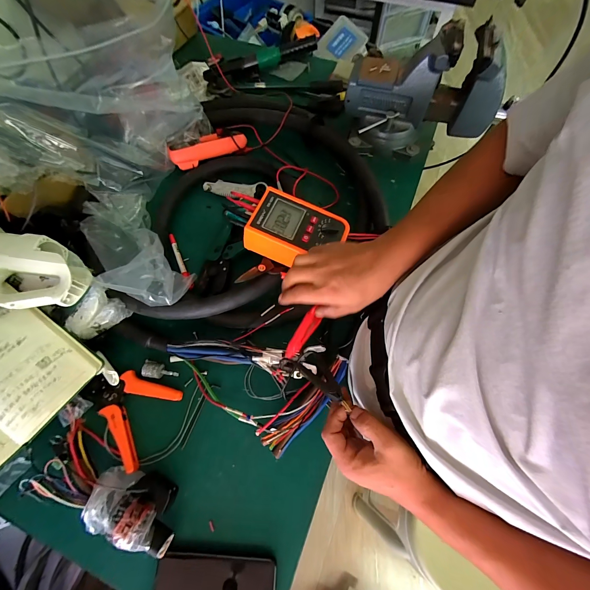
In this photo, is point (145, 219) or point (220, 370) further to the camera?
point (145, 219)

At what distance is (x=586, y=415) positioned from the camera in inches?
5.90

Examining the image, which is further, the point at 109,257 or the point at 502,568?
the point at 109,257

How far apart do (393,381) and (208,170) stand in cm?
57.6

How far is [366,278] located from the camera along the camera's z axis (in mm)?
318

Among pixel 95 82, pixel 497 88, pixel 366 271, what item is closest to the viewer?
pixel 366 271

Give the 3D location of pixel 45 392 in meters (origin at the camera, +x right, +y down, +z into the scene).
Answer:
(-0.364, 0.142, 0.400)

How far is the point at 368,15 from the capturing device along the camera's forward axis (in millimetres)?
1870

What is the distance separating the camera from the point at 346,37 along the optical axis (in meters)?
0.91

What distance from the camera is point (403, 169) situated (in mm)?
630

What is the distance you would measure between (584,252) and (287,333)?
39.4 cm

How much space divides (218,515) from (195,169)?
64.5cm

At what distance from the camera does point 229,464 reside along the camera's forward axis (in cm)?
43.2

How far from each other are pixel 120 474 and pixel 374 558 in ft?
3.68

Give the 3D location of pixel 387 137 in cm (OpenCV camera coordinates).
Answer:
(21.0, -35.8, 62.1)

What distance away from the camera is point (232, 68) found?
707 millimetres

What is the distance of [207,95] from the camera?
727 mm

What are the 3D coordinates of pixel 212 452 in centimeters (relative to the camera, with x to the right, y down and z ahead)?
(-13.1, 25.2, 43.7)

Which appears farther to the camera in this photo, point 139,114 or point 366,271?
point 139,114

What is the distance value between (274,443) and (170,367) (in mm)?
226

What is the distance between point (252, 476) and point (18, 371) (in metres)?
0.38

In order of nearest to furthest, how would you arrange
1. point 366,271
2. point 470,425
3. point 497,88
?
point 470,425 < point 366,271 < point 497,88

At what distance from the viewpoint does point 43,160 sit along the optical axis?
1.426 feet
